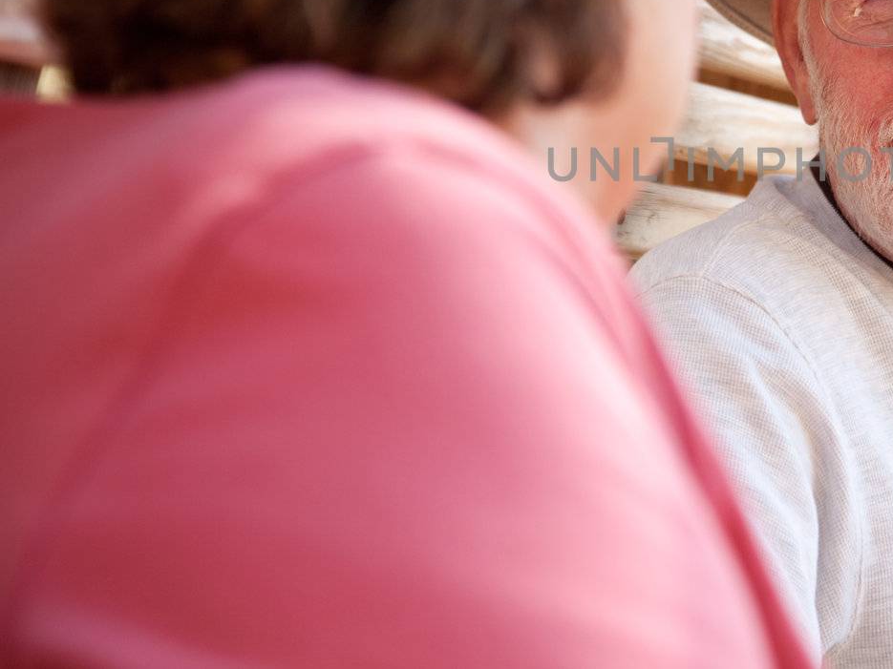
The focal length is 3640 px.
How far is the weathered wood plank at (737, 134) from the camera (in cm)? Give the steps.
Edges: (682, 124), (816, 148)
Physical size ≈ 5.7 cm
Size in pixels = √((816 - 682)² + (148 - 124)²) = 136 px
Depth = focal length · physical size / size in pixels = 3640 · 5.7 / 136 = 152.6 cm
